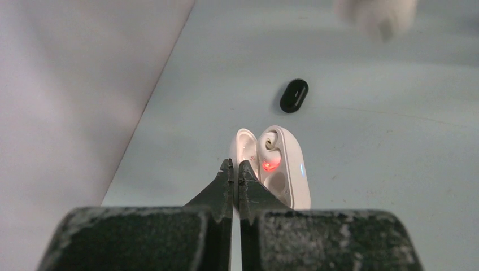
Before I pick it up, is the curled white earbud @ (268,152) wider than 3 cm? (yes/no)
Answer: no
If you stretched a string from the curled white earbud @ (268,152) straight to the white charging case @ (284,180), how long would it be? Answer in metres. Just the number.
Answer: 0.021
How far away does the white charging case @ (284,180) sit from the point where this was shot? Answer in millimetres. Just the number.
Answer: 145
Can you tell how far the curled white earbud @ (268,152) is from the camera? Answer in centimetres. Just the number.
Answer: 15.5
